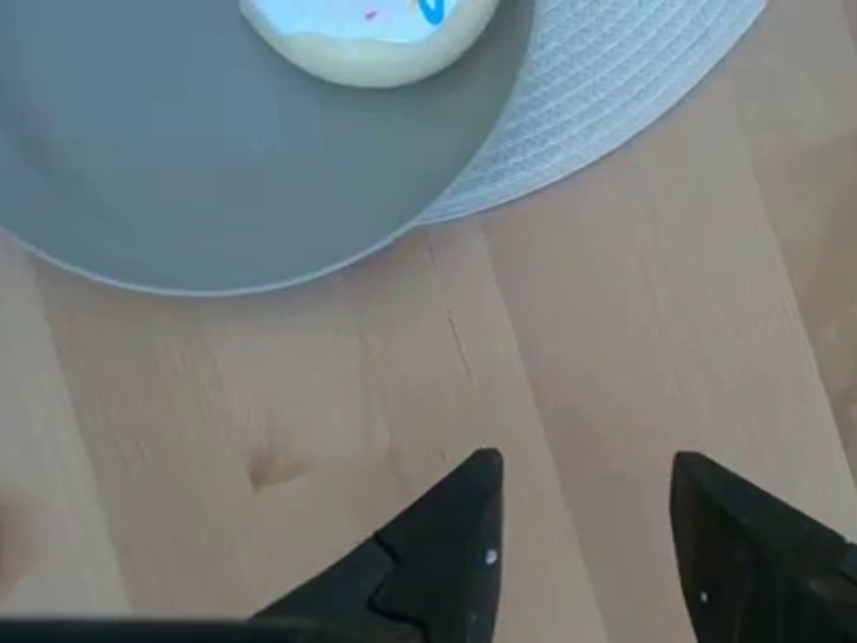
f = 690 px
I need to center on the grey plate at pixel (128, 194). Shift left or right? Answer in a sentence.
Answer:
The lateral correction needed for the grey plate at pixel (128, 194) is to the left.
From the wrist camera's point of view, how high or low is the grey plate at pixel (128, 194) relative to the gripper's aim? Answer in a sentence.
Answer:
In the tool frame, the up-or-down offset from the tool line to the grey plate at pixel (128, 194) is 3.6 centimeters up.
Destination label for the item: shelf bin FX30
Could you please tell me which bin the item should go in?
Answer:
Bin FX30
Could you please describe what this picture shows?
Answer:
A black two-fingered gripper is held over a light wooden table, with a plate holding a pale, rounded item with a white, colourfully marked top, partly resting on a woven placemat.
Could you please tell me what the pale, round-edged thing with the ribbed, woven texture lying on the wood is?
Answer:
It looks like a woven placemat.
